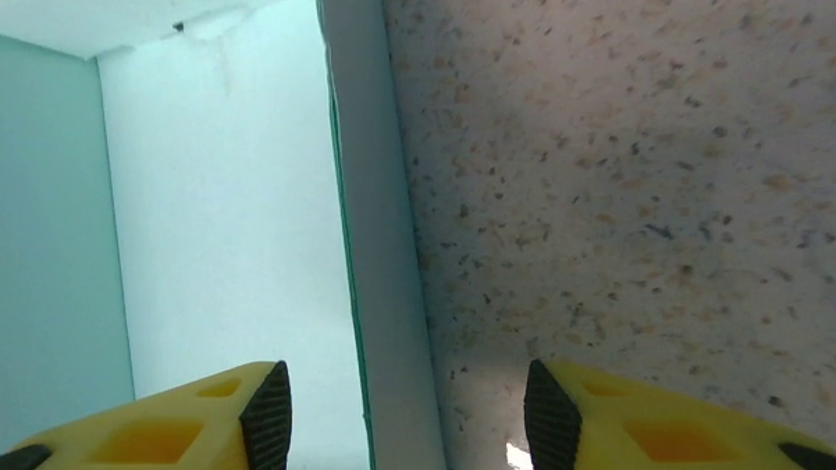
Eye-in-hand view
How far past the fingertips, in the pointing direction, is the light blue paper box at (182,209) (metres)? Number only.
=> 0.071
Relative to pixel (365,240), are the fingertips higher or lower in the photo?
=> lower
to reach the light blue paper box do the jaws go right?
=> no
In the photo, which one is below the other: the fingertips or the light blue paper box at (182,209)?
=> the fingertips
